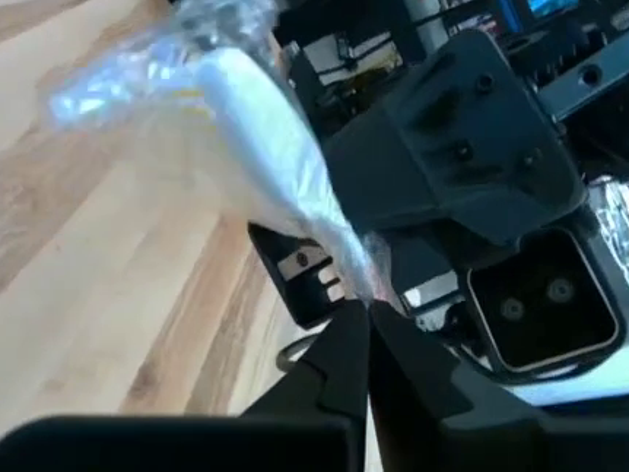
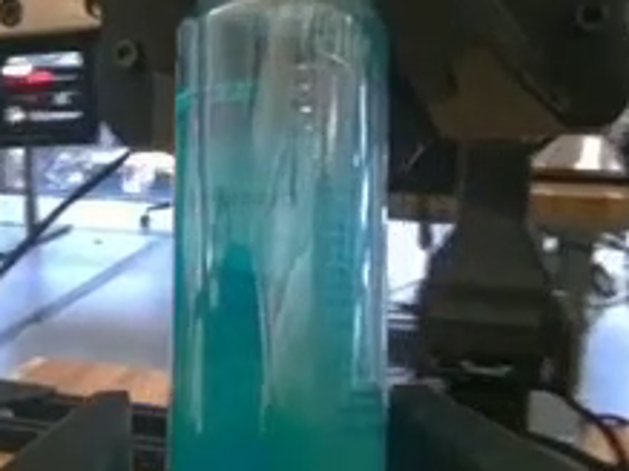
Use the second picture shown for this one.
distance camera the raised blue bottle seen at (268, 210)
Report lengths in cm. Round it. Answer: Approximately 10 cm.
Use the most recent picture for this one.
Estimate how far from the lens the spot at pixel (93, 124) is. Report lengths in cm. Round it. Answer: Approximately 19 cm.
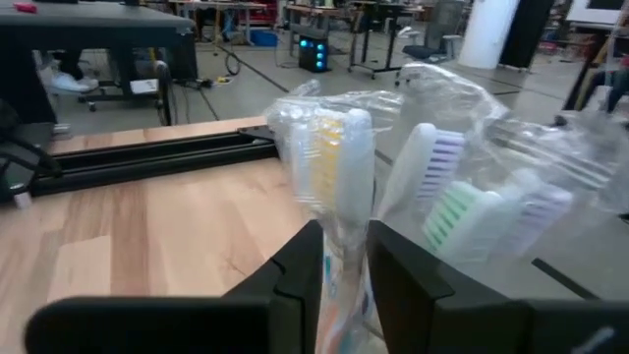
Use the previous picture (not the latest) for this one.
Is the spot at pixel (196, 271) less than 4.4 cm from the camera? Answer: No.
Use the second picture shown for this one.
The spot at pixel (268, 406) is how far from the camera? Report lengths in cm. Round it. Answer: Approximately 10 cm.
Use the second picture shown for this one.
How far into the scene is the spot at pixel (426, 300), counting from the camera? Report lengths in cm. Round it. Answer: Approximately 55 cm.
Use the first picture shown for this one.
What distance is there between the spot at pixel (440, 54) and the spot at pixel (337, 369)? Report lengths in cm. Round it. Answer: Approximately 10 cm.
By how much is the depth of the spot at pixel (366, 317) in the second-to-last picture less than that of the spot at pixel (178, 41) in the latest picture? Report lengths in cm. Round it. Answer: 72 cm.
